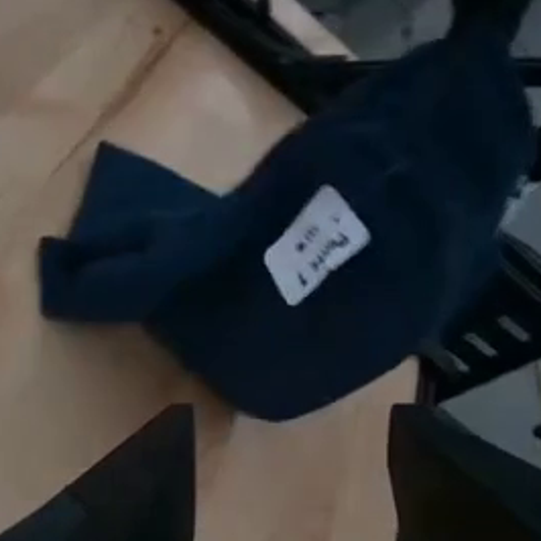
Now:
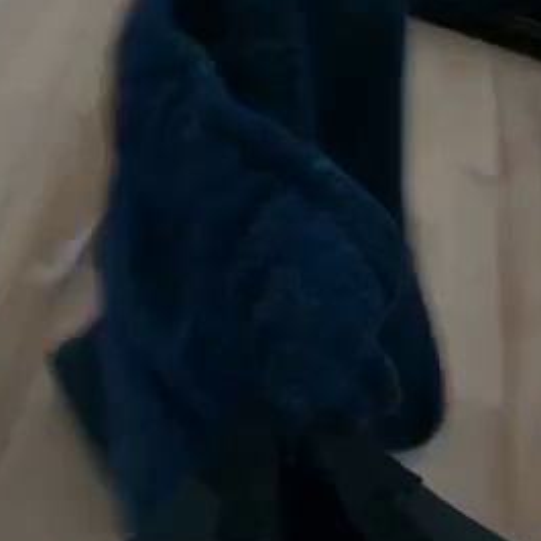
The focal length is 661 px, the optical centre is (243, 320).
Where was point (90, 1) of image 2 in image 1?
out of view
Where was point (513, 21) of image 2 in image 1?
[326, 99]
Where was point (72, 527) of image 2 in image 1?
out of view
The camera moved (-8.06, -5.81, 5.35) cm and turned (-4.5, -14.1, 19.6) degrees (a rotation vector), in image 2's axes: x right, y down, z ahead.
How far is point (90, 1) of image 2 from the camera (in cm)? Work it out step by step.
In image 1: out of view, so can't triangulate
Estimated depth ≈ 46.9 cm
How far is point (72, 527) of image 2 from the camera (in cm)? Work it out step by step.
In image 1: out of view, so can't triangulate
Estimated depth ≈ 28.1 cm
